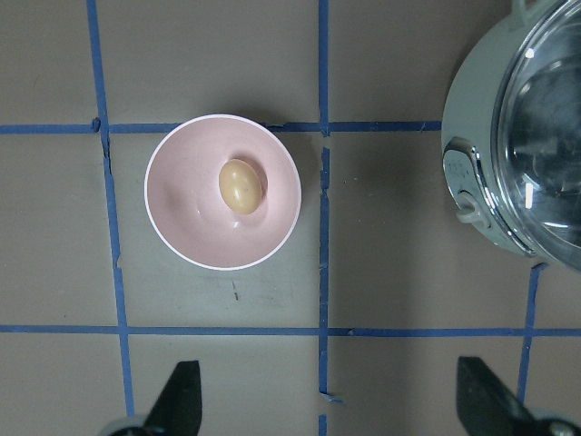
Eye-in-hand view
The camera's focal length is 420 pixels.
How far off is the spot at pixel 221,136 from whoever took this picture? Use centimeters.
That's 43 cm.

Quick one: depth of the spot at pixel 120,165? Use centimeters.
It's about 46 cm away.

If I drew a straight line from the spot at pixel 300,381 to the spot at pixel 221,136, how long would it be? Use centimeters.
Just about 31 cm.

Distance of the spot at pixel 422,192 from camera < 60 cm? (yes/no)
yes

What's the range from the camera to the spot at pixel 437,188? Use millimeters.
Somewhere near 458 mm.

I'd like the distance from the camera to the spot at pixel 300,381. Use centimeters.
Estimated at 51 cm.

